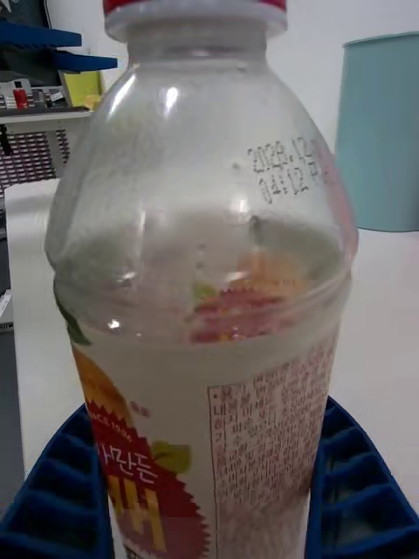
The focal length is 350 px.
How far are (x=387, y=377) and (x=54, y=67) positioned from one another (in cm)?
58.3

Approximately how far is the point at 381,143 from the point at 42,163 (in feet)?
10.973

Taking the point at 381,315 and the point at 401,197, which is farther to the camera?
the point at 401,197

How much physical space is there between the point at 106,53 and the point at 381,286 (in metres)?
2.035

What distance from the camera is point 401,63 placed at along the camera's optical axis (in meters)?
0.368

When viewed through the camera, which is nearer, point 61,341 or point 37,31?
point 61,341

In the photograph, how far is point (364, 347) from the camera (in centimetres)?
25.9

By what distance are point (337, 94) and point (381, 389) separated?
0.609 metres

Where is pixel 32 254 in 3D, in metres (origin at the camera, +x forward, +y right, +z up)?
(0.442, -0.224, 0.036)

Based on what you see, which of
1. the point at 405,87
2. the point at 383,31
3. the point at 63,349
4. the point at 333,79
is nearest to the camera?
the point at 63,349

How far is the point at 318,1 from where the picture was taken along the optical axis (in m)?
0.619

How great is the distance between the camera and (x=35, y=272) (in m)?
0.395

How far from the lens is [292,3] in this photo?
26.23 inches

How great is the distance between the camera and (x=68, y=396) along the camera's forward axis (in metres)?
0.228

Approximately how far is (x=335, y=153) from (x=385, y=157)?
81 mm

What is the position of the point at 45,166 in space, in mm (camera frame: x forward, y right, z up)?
(3152, -1482, 1072)

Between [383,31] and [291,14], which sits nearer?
[383,31]

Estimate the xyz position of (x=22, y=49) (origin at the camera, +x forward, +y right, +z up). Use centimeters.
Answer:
(42.9, -23.3, 29.5)

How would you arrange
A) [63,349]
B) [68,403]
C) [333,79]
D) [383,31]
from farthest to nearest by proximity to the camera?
[333,79]
[383,31]
[63,349]
[68,403]

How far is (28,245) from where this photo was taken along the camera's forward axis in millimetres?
467

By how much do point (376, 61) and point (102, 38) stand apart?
1.914 meters

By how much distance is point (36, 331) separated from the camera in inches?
11.60

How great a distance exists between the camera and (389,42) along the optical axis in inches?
14.41
